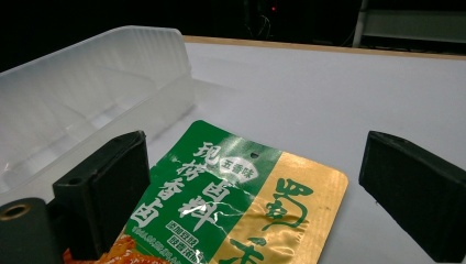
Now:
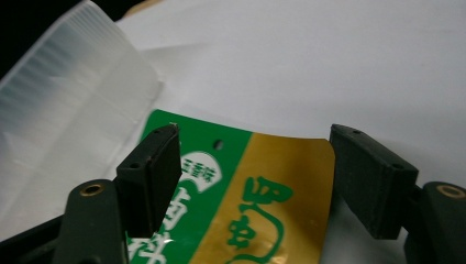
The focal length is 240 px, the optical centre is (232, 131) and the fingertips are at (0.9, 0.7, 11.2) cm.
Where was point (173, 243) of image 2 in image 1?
[219, 212]
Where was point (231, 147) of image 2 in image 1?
[265, 158]
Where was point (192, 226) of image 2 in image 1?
[235, 202]
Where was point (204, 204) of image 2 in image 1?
[244, 190]
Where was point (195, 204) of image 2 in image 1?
[236, 190]
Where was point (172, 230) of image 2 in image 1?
[218, 203]
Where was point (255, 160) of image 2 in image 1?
[285, 168]
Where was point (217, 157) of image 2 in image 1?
[254, 163]
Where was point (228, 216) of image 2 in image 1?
[264, 199]
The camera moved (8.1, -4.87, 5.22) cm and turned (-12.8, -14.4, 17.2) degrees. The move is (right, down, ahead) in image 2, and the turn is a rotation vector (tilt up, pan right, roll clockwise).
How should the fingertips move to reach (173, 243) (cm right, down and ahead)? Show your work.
Same point in image 1: (219, 212)
Lens distortion: small
Without the rotation = (219, 212) rotated by (12.8, 14.4, -17.2) degrees = (295, 149)
Disparity in x = 295 - 173 = 122 px
Pixels from centre = 295 - 232 = 63 px
Depth = (focal length * move right - pixels from centre * move ahead) / disparity = (240 * 8.1 - 63 * 5.22) / 122 = (1944 - 328.86) / 122 = 1615.14 / 122 = 13.2 cm
Right of the camera = (x - centre x) * depth / focal length = (173 - 232) * 13.2 / 240 = -3.2 cm
Down from the camera = (y - centre y) * depth / focal length = (243 - 131) * 13.2 / 240 = 6.2 cm
Offset = (right, down, depth) - fingertips = (-3.2, 6.2, 13.2) - (0.9, 0.7, 11.2) = (-4.1, 5.5, 2.0) cm
Is that point where the fingertips would close? no
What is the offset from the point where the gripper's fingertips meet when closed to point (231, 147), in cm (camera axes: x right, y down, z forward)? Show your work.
Same point in image 1: (265, 158)
Lens distortion: small
Without the rotation = (265, 158) rotated by (12.8, 14.4, -17.2) degrees = (329, 83)
Disparity in x = 329 - 231 = 98 px
Pixels from centre = 329 - 232 = 97 px
Depth = (focal length * move right - pixels from centre * move ahead) / disparity = (240 * 8.1 - 97 * 5.22) / 98 = (1944 - 506.34) / 98 = 1437.66 / 98 = 14.7 cm
Right of the camera = (x - centre x) * depth / focal length = (231 - 232) * 14.7 / 240 = -0.1 cm
Down from the camera = (y - centre y) * depth / focal length = (147 - 131) * 14.7 / 240 = 1.0 cm
Offset = (right, down, depth) - fingertips = (-0.1, 1.0, 14.7) - (0.9, 0.7, 11.2) = (-1.0, 0.3, 3.5) cm
Is that point where the fingertips would close? no
